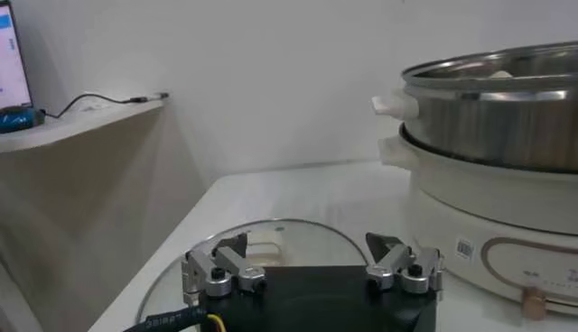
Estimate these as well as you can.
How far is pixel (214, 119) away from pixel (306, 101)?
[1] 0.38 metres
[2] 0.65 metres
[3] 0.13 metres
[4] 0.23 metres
[4] 0.23 metres

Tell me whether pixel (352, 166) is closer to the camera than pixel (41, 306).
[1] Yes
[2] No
[1] Yes

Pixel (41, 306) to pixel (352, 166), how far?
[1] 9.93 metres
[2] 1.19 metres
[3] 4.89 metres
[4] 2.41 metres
[2] 1.19 metres

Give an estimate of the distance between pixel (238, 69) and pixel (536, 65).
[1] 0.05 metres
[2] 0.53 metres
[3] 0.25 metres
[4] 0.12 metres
[2] 0.53 metres

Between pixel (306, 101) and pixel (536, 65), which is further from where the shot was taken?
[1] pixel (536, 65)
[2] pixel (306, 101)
[2] pixel (306, 101)

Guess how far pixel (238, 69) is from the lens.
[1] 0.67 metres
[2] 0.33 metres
[1] 0.67 metres

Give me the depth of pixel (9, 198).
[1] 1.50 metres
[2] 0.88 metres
[2] 0.88 metres

